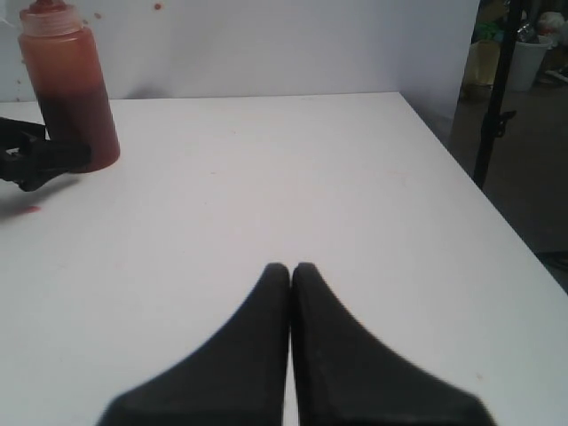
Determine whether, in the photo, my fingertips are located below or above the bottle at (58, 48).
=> below
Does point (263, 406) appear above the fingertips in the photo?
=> no
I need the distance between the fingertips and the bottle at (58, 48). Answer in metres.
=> 0.420 m
